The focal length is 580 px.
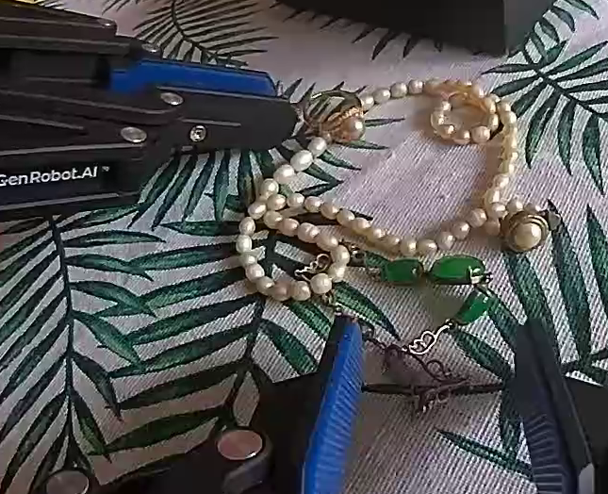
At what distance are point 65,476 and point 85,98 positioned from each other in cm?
9.8

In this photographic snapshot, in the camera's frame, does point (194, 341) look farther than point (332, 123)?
No

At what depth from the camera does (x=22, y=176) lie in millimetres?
119

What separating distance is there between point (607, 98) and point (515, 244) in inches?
2.85

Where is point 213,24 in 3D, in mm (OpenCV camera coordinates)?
(-49, -109, 276)

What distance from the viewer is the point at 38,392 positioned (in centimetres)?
16.0

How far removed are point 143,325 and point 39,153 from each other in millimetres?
63

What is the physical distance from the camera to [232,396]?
143mm

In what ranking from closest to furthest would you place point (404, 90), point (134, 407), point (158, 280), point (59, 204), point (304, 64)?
point (59, 204) → point (134, 407) → point (158, 280) → point (404, 90) → point (304, 64)

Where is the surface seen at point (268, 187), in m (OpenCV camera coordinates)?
(-0.011, -0.018, 0.181)

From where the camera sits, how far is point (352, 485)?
0.394 feet

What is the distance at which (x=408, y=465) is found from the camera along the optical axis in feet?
0.392

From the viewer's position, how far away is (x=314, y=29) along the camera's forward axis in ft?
0.808

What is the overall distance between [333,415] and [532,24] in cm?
17.8

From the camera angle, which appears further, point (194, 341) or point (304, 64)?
point (304, 64)

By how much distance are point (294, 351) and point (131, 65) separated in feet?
0.351

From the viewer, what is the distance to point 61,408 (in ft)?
0.507

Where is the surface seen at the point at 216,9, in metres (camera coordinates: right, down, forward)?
(-0.051, -0.122, 0.288)

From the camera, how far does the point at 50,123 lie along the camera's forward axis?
5.16 inches

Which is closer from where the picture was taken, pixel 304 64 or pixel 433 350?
pixel 433 350

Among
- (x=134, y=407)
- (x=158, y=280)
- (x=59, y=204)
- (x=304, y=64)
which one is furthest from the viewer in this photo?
(x=304, y=64)

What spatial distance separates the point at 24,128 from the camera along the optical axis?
0.126 metres

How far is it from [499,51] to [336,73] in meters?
0.063
